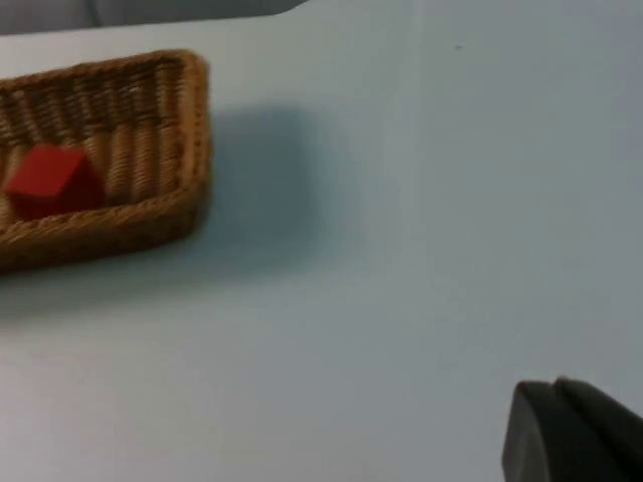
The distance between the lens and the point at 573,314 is 45.7 centimetres.
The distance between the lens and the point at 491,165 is 55.7 centimetres.
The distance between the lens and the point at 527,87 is 61.9 centimetres.
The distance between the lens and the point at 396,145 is 58.2 centimetres.
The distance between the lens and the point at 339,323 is 46.5 centimetres.
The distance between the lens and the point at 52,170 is 50.3 centimetres.
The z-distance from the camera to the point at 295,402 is 42.9 centimetres.
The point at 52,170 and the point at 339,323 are 26.5 centimetres apart.
